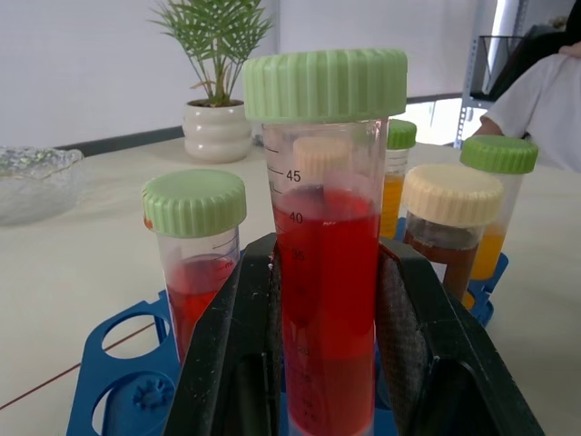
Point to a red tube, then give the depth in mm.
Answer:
[329,263], 77 mm

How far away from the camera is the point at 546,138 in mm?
864

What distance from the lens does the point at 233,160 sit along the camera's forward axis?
0.539m

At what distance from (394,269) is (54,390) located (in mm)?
191

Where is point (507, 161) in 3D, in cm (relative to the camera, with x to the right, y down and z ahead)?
(10.2, -2.7, 16.8)

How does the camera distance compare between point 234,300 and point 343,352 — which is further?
point 343,352

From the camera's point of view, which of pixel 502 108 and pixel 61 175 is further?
pixel 502 108

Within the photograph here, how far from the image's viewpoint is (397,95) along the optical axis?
0.218 feet

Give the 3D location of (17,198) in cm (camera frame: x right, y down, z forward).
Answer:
(-27.0, -2.1, 35.1)

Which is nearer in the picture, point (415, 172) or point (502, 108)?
point (415, 172)

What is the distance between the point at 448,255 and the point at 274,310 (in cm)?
9.0

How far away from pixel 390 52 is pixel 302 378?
7.8 cm

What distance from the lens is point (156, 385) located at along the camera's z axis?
0.141 meters

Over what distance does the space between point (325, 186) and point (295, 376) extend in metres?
0.054

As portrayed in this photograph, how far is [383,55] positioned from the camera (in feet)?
0.205

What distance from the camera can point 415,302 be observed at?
6.5 cm

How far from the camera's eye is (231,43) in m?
0.484

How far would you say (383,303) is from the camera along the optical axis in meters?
0.083
